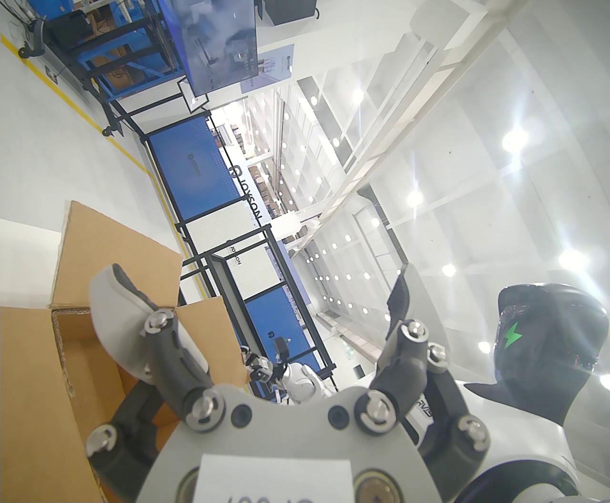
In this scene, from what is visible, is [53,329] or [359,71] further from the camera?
[359,71]

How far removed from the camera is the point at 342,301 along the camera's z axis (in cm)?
652.8

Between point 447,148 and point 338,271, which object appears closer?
point 447,148

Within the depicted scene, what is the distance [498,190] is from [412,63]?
278.7cm

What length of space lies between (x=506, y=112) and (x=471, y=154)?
78.1cm

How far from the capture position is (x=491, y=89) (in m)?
3.495

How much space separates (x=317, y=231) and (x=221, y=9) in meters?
5.141

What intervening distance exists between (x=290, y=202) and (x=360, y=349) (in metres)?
4.186

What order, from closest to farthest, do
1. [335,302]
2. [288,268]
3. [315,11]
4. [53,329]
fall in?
[53,329] < [288,268] < [315,11] < [335,302]

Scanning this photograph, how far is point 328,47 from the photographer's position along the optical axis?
10.858 ft

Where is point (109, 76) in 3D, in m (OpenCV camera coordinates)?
(-1.979, -1.954, 2.284)

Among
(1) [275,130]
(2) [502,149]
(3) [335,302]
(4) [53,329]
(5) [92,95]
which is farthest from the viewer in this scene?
(3) [335,302]

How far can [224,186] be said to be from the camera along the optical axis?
3.363 meters

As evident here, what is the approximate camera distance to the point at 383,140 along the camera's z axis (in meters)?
4.411

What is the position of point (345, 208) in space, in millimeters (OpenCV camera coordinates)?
(1481, -1284, 6241)

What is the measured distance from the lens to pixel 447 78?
4.026 m

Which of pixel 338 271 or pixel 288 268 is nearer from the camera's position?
pixel 288 268

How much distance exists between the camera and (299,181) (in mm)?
6106

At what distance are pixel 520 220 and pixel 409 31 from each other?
380.4 centimetres

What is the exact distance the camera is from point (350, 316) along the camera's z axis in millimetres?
6515

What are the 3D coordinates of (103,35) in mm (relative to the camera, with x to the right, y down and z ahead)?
(-1606, -1887, 1716)

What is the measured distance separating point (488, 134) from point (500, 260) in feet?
7.290

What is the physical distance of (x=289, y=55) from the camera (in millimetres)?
3156
